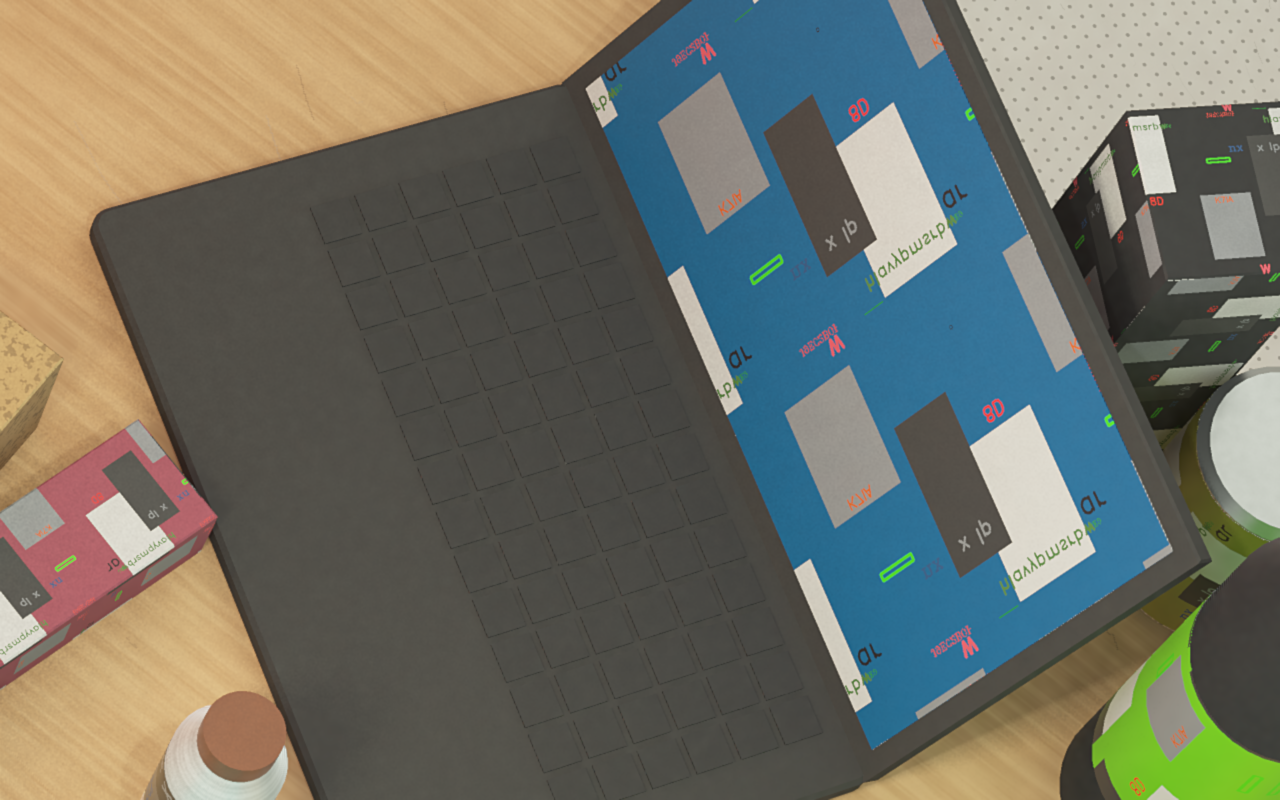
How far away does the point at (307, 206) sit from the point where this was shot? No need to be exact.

7 ft

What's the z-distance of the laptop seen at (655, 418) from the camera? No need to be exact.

7 ft

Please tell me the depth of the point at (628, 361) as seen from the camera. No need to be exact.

7 ft

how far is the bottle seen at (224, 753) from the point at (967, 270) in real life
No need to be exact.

1 ft

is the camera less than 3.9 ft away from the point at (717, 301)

No

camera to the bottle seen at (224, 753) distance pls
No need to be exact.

6 ft

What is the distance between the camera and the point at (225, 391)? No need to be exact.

7 ft

